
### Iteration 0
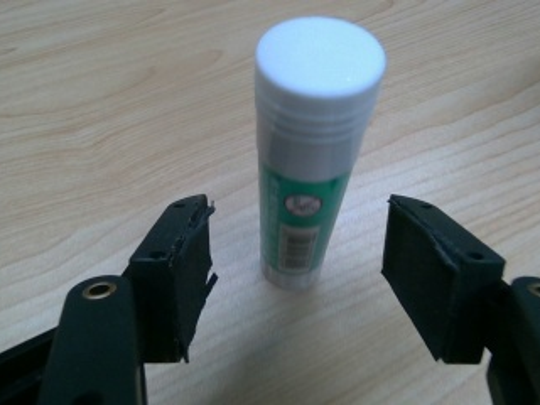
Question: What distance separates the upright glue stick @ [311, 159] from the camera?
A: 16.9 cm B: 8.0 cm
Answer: B

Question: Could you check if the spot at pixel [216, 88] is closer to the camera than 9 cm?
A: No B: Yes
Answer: A

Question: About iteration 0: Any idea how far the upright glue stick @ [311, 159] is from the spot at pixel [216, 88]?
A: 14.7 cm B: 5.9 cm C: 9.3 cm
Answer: A


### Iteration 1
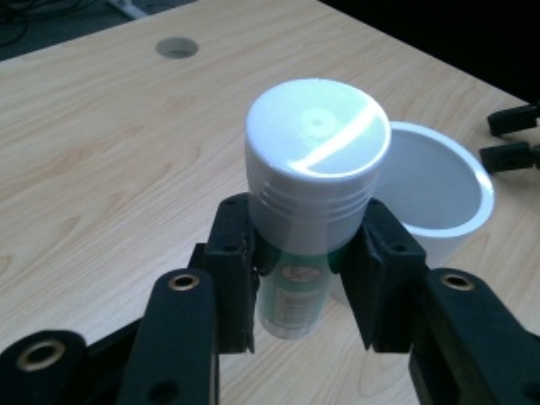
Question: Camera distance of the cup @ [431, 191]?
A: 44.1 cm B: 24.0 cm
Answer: B

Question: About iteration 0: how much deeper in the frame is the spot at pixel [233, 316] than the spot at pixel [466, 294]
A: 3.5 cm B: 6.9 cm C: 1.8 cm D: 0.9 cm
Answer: B

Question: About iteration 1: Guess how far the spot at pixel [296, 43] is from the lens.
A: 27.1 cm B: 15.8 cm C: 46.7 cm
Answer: C

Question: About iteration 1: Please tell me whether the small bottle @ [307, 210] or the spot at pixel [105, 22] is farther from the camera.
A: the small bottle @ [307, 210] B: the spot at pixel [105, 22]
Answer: B

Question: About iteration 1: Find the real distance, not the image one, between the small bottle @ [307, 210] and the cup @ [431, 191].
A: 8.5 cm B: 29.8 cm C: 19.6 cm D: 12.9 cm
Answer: C

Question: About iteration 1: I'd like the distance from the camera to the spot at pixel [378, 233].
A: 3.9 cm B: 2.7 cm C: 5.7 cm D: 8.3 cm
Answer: D

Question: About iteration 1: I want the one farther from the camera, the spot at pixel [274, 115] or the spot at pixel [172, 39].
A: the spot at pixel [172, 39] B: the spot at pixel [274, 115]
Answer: A

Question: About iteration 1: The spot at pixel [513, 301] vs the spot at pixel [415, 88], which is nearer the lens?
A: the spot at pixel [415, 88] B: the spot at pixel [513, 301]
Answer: B

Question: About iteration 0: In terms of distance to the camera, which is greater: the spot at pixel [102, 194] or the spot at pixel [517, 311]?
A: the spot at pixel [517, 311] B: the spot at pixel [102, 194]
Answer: B

